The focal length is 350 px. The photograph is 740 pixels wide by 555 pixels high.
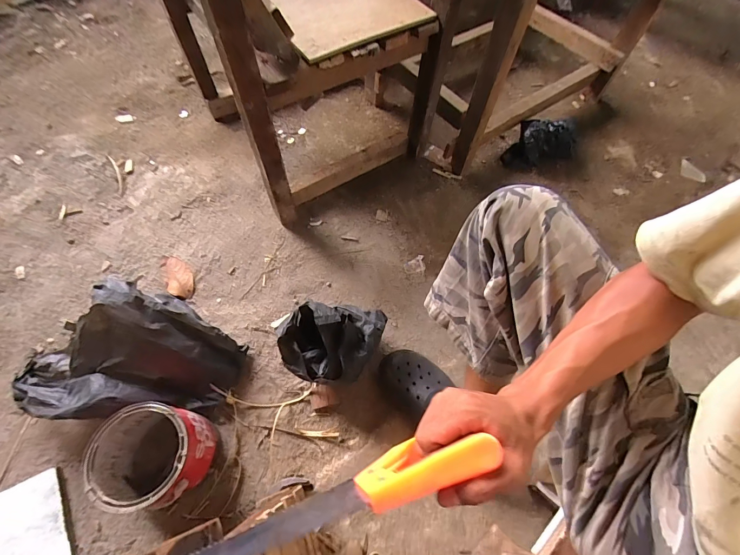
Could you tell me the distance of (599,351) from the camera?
0.32 meters

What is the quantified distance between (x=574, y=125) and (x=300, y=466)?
1271 millimetres

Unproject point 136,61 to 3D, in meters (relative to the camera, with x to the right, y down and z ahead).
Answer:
(-0.812, -0.748, 1.199)

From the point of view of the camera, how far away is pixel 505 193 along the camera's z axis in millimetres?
431

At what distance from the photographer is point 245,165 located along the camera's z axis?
3.331ft

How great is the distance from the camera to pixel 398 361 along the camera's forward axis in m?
0.70

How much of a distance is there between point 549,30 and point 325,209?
1034 millimetres

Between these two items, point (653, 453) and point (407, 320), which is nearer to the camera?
point (653, 453)

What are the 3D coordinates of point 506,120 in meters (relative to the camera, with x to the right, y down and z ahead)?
(0.413, -0.476, 1.050)

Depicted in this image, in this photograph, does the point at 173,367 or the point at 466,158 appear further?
the point at 466,158

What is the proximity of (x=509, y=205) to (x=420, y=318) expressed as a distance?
469 mm

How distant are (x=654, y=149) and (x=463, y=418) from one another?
1.38 m

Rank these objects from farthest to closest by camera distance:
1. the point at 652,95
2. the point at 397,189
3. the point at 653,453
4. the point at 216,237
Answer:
1. the point at 652,95
2. the point at 397,189
3. the point at 216,237
4. the point at 653,453

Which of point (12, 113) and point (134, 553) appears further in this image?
point (12, 113)

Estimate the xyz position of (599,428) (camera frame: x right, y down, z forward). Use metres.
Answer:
(0.264, 0.174, 0.399)

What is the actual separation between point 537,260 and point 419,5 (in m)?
0.63

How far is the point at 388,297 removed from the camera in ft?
2.85

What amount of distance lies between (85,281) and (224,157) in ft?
1.61

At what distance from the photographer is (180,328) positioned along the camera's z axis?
67.9 cm

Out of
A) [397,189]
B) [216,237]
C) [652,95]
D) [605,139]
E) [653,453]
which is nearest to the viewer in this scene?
[653,453]

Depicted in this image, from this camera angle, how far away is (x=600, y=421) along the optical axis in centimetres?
39.9

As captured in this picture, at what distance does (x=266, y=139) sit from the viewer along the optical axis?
688 millimetres

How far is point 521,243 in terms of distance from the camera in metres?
0.41
